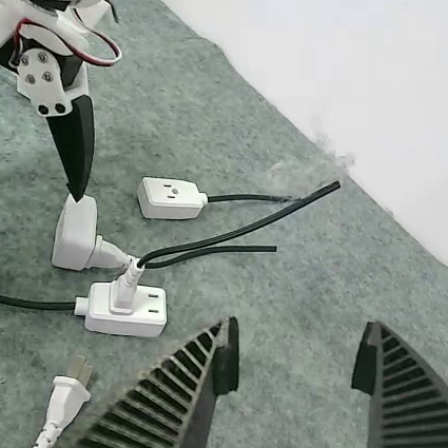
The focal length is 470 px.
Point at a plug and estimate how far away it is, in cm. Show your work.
Location: (164, 198)
Edge pixels: (138, 198), (207, 198)
Span in pixels = 207 − 138 = 69 px
True span ≈ 5.6 cm
Depth = focal length × true span / span in pixels = 470 × 5.6 / 69 = 38.1 cm
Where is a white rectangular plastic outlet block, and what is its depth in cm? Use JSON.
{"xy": [145, 322], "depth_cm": 30.6}
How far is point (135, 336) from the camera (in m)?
0.318
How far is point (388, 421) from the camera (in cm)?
9.1
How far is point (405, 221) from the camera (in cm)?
59.3
